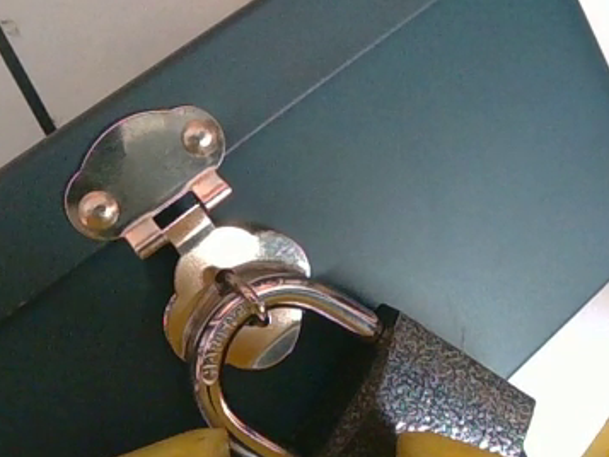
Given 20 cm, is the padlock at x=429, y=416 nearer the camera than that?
yes

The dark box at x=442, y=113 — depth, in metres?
about 0.107 m

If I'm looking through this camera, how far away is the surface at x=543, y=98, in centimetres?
about 11.4 cm

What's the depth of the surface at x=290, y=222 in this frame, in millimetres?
about 97 mm

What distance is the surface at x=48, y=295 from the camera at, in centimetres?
about 8.7 cm

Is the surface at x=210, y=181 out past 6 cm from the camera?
yes

